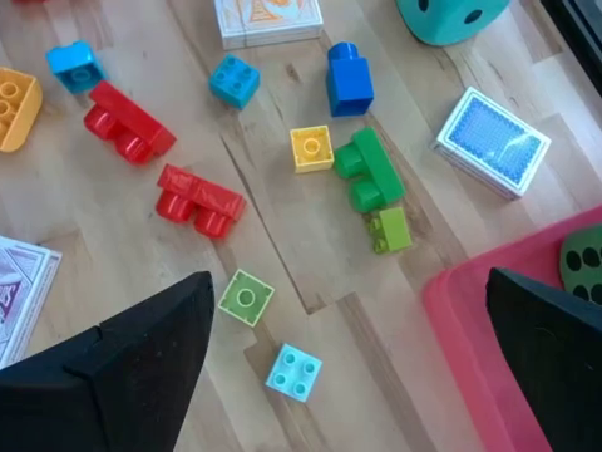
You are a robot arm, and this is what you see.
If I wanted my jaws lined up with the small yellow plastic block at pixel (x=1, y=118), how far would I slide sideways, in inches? 10.1 inches to the left
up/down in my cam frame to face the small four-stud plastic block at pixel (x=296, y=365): down
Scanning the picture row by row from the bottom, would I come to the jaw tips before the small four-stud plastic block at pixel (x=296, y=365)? no
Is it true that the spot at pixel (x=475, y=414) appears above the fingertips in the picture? no
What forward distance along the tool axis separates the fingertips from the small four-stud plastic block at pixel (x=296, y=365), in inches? 5.9 inches
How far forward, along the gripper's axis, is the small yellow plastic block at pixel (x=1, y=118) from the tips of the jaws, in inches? 8.7 inches
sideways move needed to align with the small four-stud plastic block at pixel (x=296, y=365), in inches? 1.2 inches to the left
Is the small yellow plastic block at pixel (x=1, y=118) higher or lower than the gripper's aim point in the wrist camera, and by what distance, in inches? 0.8 inches up
